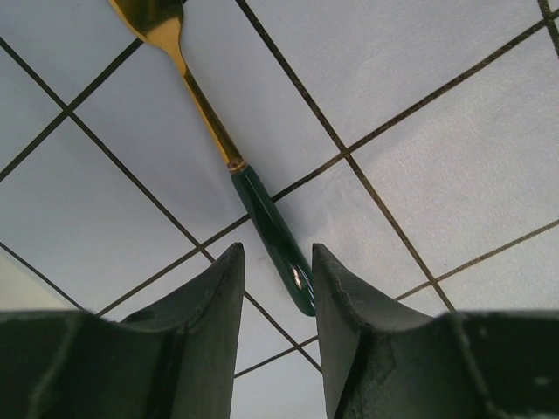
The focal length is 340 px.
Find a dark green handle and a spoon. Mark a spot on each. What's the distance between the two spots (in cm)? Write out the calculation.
Dark green handle: at (282, 248), depth ≈ 15.0 cm
Spoon: at (154, 21), depth ≈ 12.3 cm
Gap across the image ≈ 9.8 cm
Depth gap = 15.0 − 12.3 = 2.7 cm
Distance = √(gap across the image² + depth gap²) = √(9.8² + 2.7²) = 10.2 cm
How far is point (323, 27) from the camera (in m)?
0.122
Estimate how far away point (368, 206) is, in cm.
15.3
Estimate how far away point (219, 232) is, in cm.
16.3
